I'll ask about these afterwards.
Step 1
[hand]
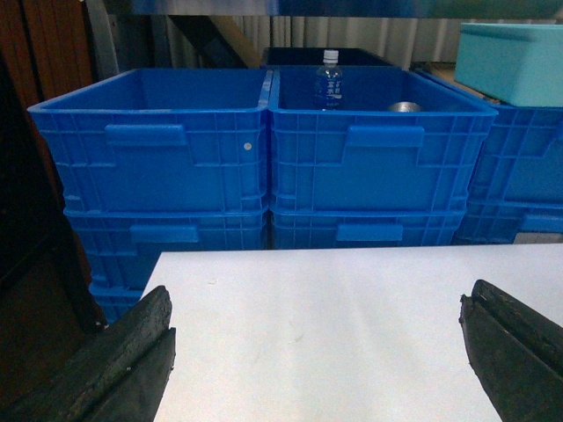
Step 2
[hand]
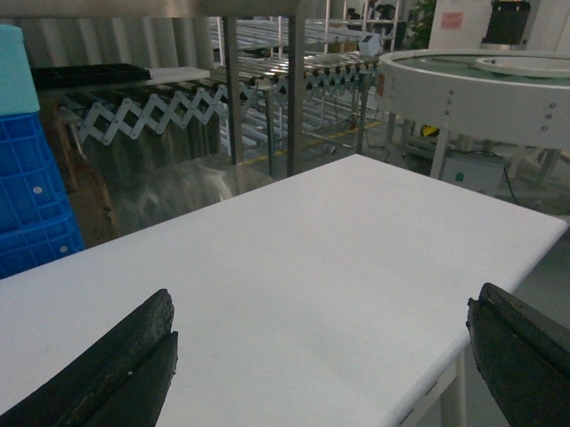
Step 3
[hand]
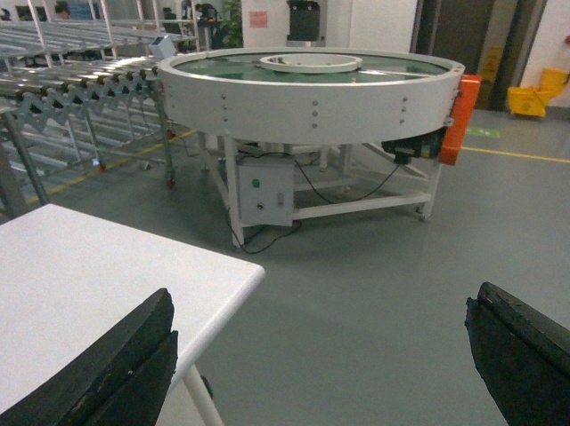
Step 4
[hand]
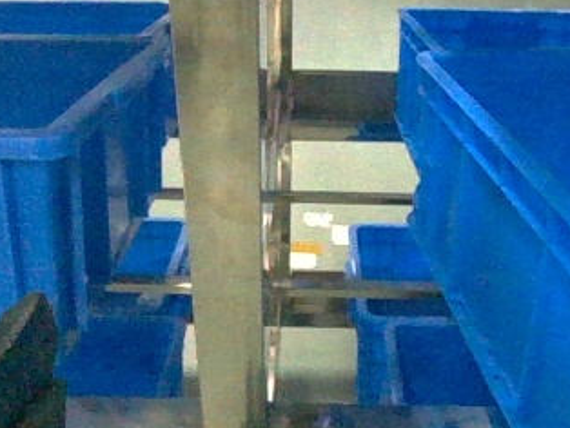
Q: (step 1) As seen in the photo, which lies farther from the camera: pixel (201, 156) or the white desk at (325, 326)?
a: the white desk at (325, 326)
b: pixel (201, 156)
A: b
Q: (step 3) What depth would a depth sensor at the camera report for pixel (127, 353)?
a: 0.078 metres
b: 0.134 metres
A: a
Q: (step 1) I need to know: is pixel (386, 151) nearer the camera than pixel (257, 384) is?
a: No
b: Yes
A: a
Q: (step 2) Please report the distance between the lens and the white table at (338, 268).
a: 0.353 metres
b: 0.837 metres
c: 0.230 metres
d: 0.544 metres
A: d
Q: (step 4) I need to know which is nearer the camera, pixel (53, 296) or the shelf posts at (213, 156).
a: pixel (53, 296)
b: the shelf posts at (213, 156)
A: b
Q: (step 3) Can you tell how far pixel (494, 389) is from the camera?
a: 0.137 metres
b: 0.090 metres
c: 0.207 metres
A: b
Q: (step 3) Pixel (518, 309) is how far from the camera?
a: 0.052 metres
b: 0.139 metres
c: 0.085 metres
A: c
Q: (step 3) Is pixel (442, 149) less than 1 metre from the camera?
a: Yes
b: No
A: b
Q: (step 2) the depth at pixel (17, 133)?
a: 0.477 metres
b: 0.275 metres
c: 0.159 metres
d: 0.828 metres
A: a
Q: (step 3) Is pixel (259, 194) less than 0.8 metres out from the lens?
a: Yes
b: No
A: b
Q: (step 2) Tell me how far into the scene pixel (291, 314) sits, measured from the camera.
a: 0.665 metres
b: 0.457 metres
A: b
